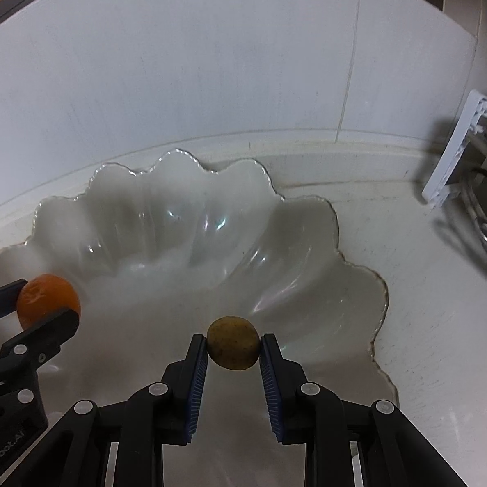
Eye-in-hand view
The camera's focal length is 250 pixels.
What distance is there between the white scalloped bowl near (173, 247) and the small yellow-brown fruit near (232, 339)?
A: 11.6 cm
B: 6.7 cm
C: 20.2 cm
A
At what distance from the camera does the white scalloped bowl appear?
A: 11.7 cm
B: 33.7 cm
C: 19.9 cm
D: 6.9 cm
C
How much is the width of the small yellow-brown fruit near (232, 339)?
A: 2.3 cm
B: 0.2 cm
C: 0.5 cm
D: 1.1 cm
A
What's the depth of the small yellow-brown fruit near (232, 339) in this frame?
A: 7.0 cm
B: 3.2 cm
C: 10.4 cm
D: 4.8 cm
C
